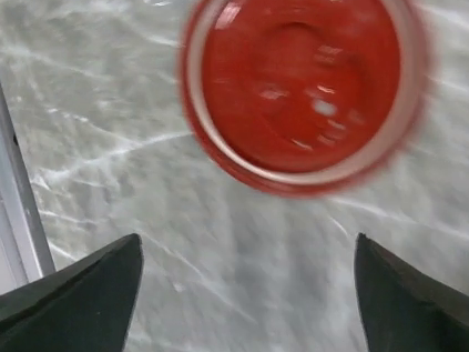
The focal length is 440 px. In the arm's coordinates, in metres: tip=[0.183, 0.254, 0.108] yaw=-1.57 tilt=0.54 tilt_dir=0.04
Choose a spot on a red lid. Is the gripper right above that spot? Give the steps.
Red lid: at (305, 49)
Spot straight below the gripper: (255, 172)
Offset right in the picture ~ 0.024 m
Offset up in the picture ~ 0.062 m
Picture right, in the arm's axes = (cos(yaw), sin(yaw)) = (cos(-1.57), sin(-1.57)) = (0.001, -1.000)
Picture up, in the arm's axes = (-sin(yaw), cos(yaw)) = (1.000, 0.001)
Move = offset right * picture right + offset up * picture up = 0.024 * (0.001, -1.000) + 0.062 * (1.000, 0.001) = (0.062, -0.024) m
Target = tip + move = (0.183, 0.254) + (0.062, -0.024) = (0.245, 0.230) m
Distance to move = sqrt(0.062**2 + (-0.024)**2) = 0.066 m
Lined up (within 0.02 m)? 0.066 >= 0.02, so no
